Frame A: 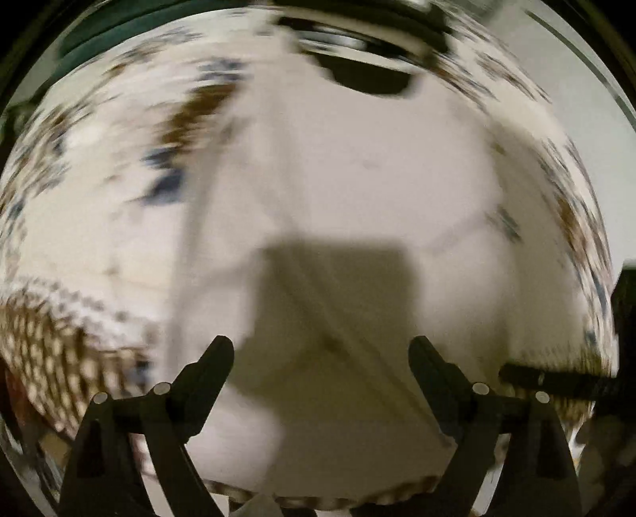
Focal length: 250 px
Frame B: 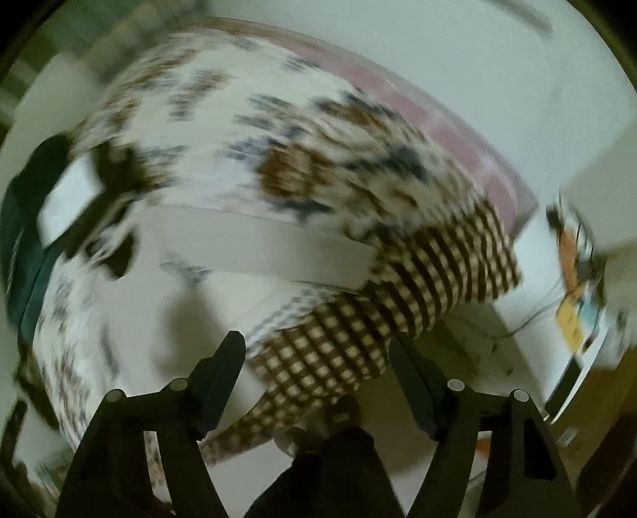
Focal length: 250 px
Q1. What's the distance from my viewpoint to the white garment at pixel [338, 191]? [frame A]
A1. 0.196 m.

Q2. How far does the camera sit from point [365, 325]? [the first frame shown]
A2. 0.190 m.

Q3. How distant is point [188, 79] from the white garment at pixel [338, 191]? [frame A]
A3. 0.250 m.

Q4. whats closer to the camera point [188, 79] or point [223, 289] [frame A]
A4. Point [223, 289].

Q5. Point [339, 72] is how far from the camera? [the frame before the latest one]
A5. 0.237 m.

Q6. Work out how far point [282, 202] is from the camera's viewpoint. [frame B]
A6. 0.434 m.

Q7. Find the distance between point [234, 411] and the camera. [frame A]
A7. 0.158 m.

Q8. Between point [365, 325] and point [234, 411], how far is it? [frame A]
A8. 0.127 m.

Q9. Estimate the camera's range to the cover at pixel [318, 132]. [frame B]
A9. 0.456 m.

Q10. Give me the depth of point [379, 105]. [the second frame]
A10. 0.456 m.

